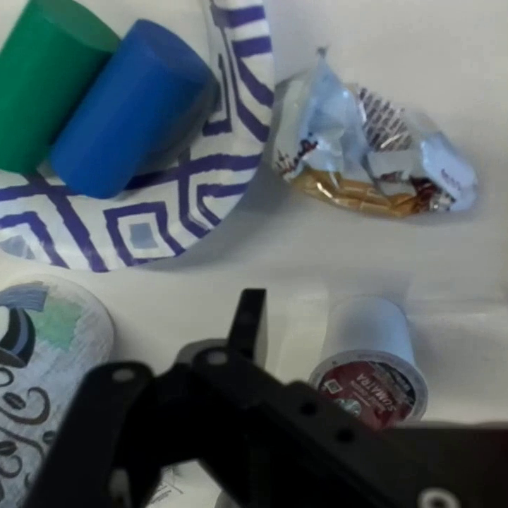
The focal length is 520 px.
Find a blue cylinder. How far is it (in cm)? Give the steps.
Location: (134, 105)
Opposite edges: (85, 195), (187, 44)
Span in pixels = sqrt((187 - 85)^2 + (195 - 44)^2) = 182 px
Real span ≈ 6.6 cm
Depth = focal length * real span / span in pixels = 520 * 6.6 / 182 = 18.9 cm
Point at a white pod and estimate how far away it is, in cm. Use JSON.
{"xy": [370, 353], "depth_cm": 19.8}
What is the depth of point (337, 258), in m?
0.23
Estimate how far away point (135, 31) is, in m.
0.17
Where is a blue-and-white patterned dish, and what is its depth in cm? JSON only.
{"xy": [154, 236], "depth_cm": 19.1}
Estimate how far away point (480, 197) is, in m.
0.21
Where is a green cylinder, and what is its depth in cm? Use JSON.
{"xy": [39, 85], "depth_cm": 17.6}
